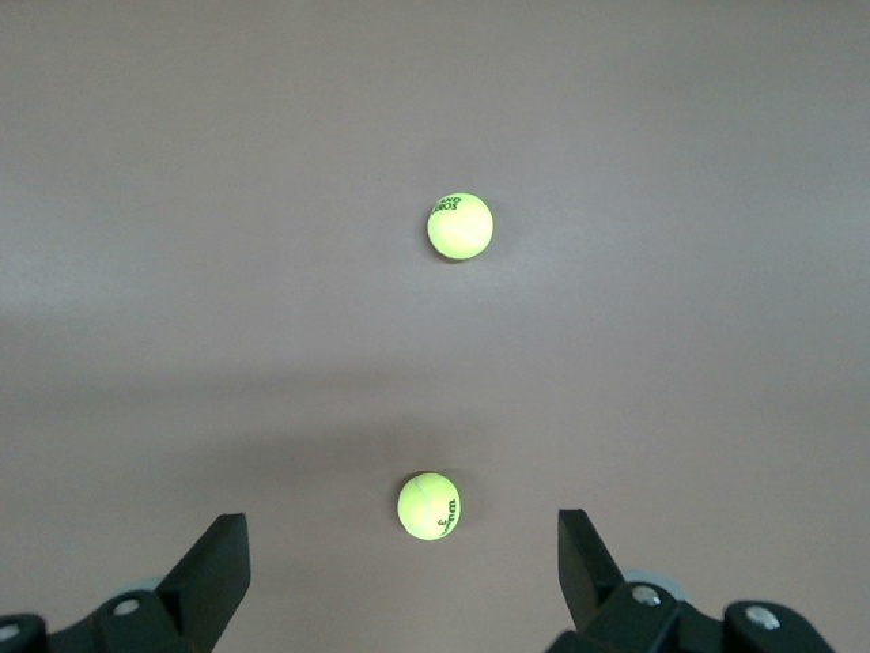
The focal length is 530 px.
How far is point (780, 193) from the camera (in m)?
0.582
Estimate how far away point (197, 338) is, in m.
0.569
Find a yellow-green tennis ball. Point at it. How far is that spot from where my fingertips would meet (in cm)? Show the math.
Where the fingertips would meet: at (403, 520), depth ~ 16.4 cm
Yellow-green tennis ball: at (460, 218), depth ~ 51.8 cm
Ahead = object depth - fingertip depth = 51.8 - 16.4 = 35.4 cm
Right of the fingertips ~ 3.2 cm
Down from the fingertips ~ -16.8 cm
Distance = sqrt(ahead**2 + right**2 + down**2) = sqrt(35.4**2 + 3.2**2 + (-16.8)**2) = 39.3 cm
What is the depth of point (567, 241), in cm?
57.7
